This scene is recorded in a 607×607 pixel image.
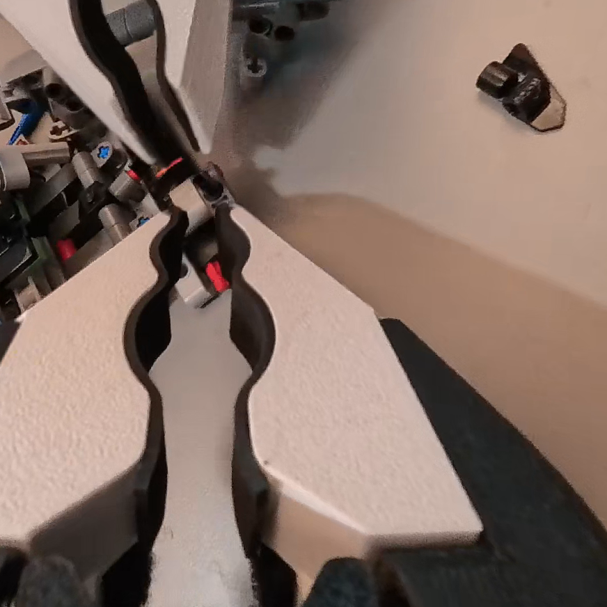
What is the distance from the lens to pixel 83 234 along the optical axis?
0.559 feet

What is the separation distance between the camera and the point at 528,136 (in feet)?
0.490

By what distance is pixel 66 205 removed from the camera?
16.9 cm

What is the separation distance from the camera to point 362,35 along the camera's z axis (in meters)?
0.168

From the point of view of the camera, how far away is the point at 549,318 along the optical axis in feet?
0.465

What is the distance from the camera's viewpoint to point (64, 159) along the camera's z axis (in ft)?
0.544

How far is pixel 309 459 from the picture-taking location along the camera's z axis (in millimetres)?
74
